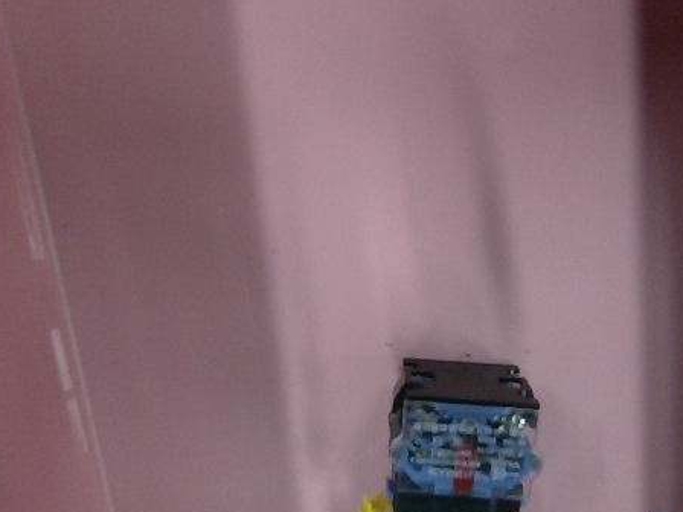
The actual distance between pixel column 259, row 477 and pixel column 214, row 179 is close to 8.7 cm.
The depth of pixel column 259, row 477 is 20.5 cm.
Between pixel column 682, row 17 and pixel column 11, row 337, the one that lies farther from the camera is pixel column 11, row 337.
